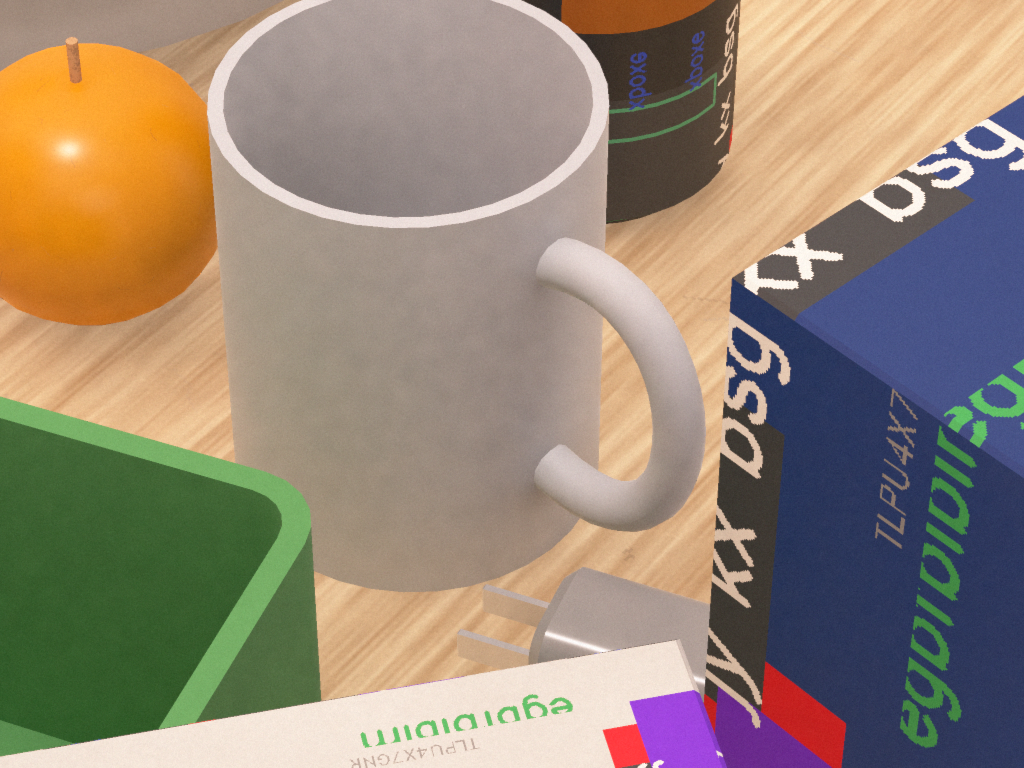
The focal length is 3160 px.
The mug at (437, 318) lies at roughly 58.5 centimetres from the camera.
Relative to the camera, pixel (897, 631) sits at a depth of 43.0 centimetres.
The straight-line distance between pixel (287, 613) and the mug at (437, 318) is 8.2 centimetres.
